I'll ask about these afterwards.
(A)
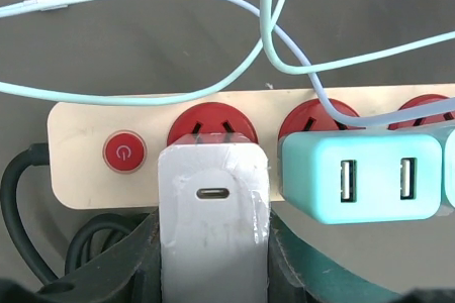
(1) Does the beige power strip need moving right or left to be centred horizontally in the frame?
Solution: Right
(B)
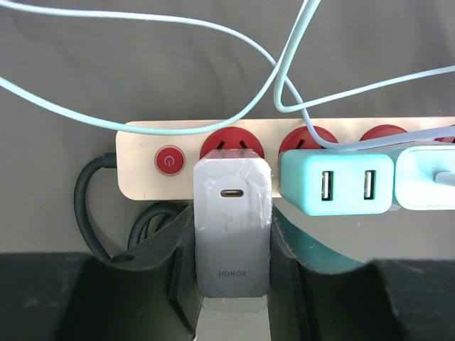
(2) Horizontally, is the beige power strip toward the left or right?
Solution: Left
